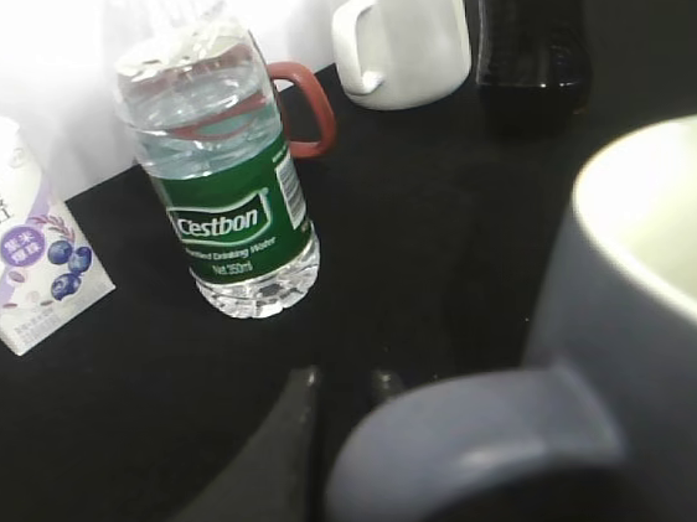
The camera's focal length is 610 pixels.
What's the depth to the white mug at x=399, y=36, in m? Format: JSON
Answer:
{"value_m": 0.379}
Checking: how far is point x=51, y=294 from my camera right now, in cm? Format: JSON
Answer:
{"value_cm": 28.4}
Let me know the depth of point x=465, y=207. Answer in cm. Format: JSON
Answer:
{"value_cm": 30.1}
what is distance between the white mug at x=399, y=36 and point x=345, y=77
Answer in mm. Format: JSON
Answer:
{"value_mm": 41}
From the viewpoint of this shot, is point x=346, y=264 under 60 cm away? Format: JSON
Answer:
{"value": true}
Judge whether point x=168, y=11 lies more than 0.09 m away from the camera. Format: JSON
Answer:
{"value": true}
